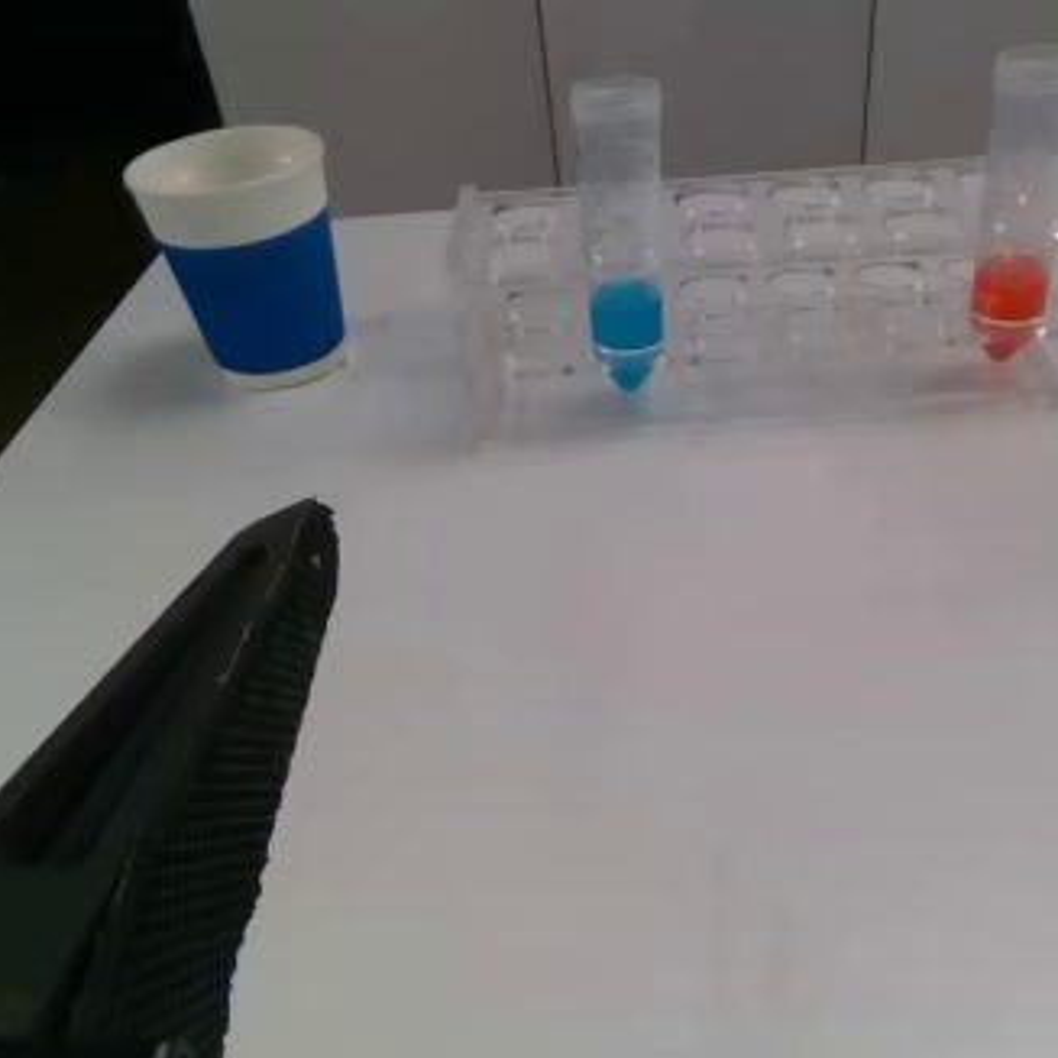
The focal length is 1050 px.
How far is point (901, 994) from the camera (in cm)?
23.2
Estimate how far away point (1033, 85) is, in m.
0.344
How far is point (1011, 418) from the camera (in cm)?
40.5
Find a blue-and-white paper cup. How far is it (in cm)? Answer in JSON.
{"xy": [234, 195], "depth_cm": 39.5}
